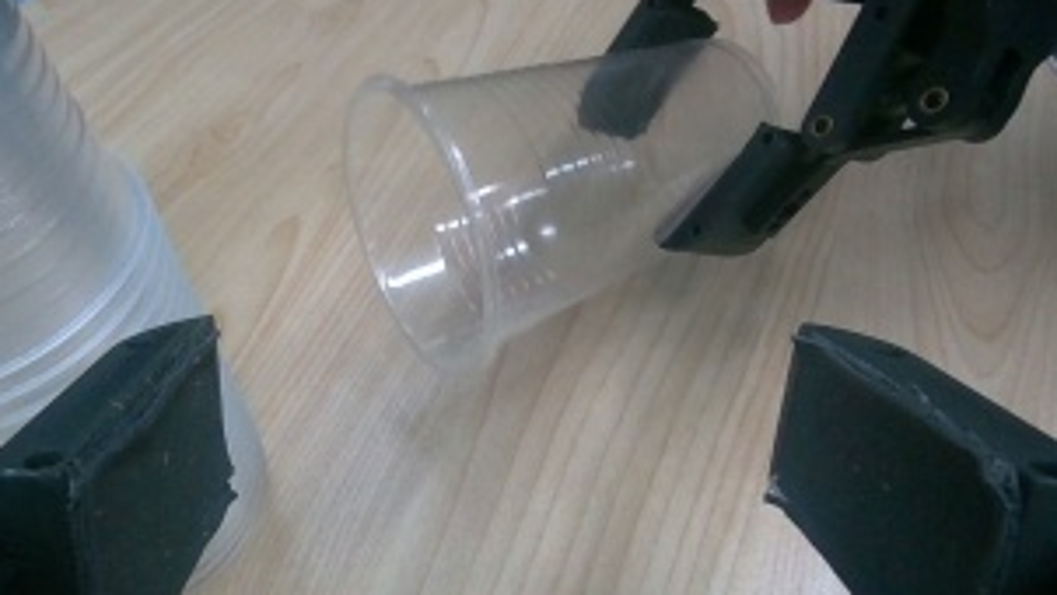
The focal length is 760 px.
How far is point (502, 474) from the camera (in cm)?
20.4
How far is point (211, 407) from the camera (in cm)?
9.5
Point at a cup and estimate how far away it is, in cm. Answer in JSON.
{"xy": [519, 169], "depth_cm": 15.6}
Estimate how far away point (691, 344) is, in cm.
22.8
